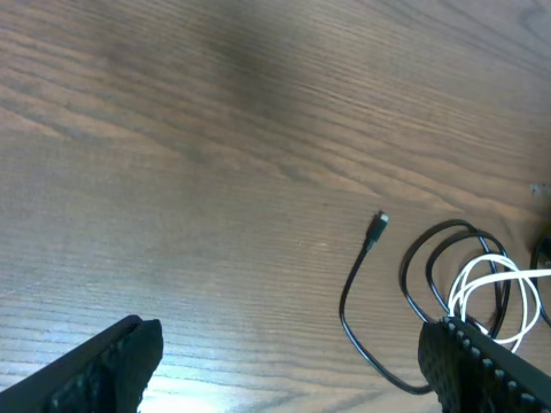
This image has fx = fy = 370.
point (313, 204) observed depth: 334mm
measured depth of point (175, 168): 301mm
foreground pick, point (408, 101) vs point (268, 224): point (268, 224)
